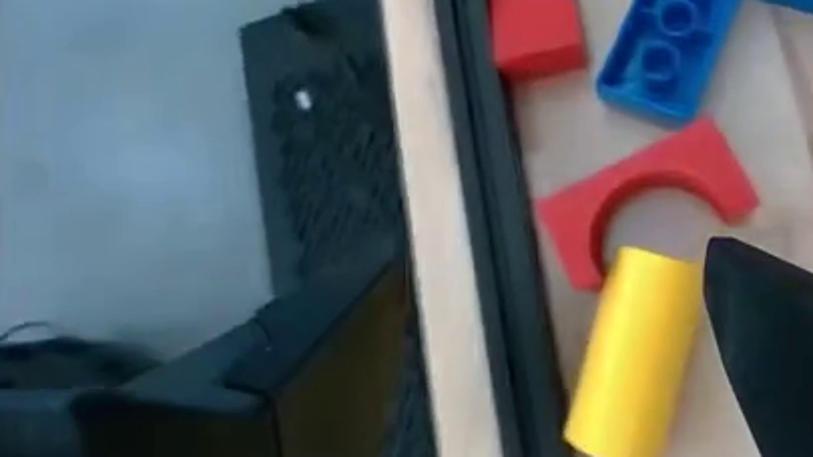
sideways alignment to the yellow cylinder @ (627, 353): 27 mm right.
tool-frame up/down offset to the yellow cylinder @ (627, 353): 65 mm down.
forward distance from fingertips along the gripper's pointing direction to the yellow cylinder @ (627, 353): 59 mm.
